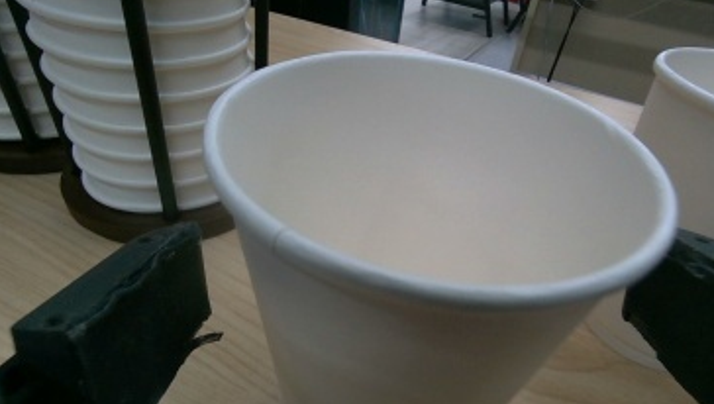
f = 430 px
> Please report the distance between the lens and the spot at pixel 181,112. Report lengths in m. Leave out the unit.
0.2
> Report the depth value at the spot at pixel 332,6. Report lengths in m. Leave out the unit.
1.5
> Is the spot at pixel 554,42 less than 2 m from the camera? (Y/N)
Y
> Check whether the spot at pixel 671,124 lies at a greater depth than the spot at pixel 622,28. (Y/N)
N
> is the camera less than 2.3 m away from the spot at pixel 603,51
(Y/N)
Y
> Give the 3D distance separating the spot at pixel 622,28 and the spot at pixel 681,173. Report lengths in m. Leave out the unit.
1.5
